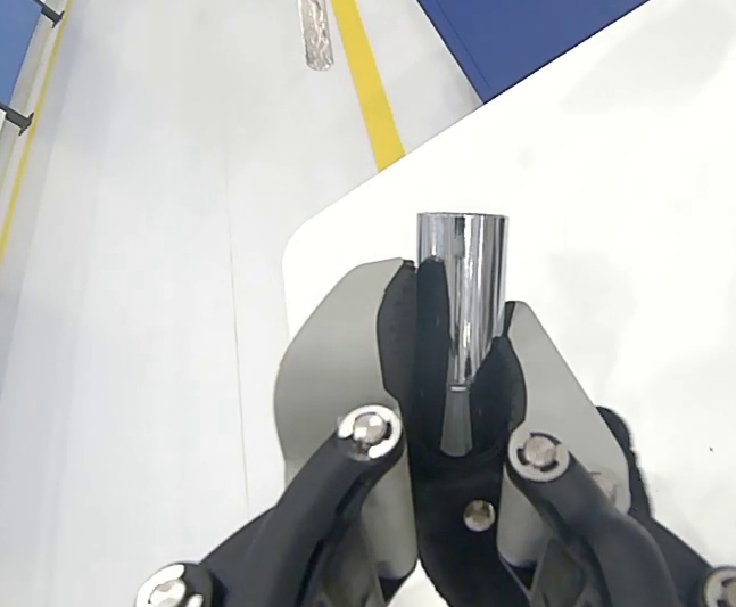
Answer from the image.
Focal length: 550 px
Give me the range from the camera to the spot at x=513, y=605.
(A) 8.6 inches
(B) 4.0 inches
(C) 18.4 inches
(B)
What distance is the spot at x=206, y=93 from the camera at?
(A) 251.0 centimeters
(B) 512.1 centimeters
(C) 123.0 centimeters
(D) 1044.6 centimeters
(A)
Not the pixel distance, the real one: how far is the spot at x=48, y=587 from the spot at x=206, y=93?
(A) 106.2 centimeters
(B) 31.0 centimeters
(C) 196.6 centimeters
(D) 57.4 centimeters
(C)
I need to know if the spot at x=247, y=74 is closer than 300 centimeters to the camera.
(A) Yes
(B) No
(A)
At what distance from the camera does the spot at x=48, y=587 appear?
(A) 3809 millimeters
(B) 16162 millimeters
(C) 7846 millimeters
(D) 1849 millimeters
(D)
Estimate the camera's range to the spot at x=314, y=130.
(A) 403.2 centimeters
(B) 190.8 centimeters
(B)
